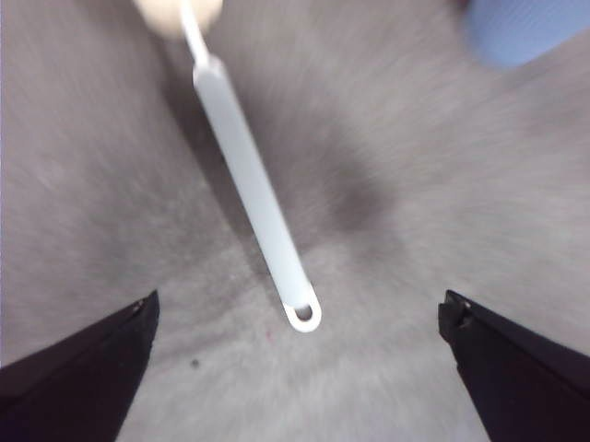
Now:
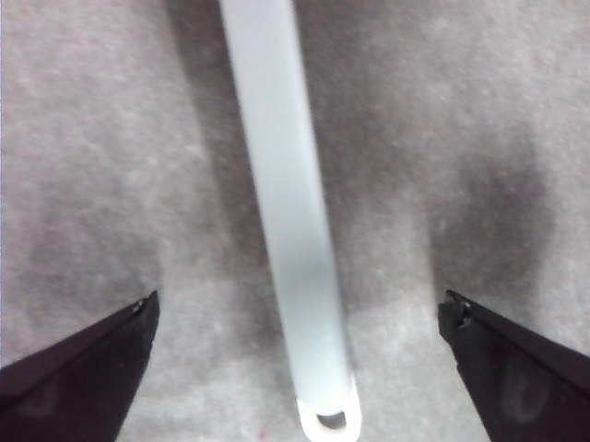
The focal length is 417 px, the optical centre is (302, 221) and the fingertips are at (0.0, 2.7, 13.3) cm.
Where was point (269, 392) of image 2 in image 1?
[267, 308]
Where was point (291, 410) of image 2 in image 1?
[282, 316]
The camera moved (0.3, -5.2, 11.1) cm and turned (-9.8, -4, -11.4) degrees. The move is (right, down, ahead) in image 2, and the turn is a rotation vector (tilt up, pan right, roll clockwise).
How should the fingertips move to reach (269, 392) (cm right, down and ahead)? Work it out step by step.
In image 1: (267, 308)
Lens distortion: small
Without the rotation = (267, 308) rotated by (9.8, 4, 11.4) degrees = (287, 230)
Parallax in y = 230 - 392 = -162 px
Pixels from centre = 230 - 221 = 9 px
Depth = (focal length * move down - pixels from centre * move ahead) / parallax = (417 * (-5.2) - 9 * 11.1) / (-162) = (-2168.4 - 99.9) / (-162) = -2268.3 / (-162) = 14.0 cm
Right of the camera = (x - centre x) * depth / focal length = (269 - 302) * 14.0 / 417 = -1.1 cm
Down from the camera = (y - centre y) * depth / focal length = (392 - 221) * 14.0 / 417 = 5.7 cm
From the fingertips = (right, down, depth) - fingertips = (-1.1, 5.7, 14.0) - (0.0, 2.7, 13.3) = (-1.1, 3.0, 0.7) cm
Between the fingers? no
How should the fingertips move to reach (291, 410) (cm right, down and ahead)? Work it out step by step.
In image 1: (282, 316)
Lens distortion: small
Without the rotation = (282, 316) rotated by (9.8, 4, 11.4) degrees = (300, 241)
Parallax in y = 241 - 410 = -169 px
Pixels from centre = 241 - 221 = 20 px
Depth = (focal length * move down - pixels from centre * move ahead) / parallax = (417 * (-5.2) - 20 * 11.1) / (-169) = (-2168.4 - 222) / (-169) = -2390.4 / (-169) = 14.1 cm
Right of the camera = (x - centre x) * depth / focal length = (291 - 302) * 14.1 / 417 = -0.4 cm
Down from the camera = (y - centre y) * depth / focal length = (410 - 221) * 14.1 / 417 = 6.4 cm
From the fingertips = (right, down, depth) - fingertips = (-0.4, 6.4, 14.1) - (0.0, 2.7, 13.3) = (-0.4, 3.7, 0.8) cm
Between the fingers? no
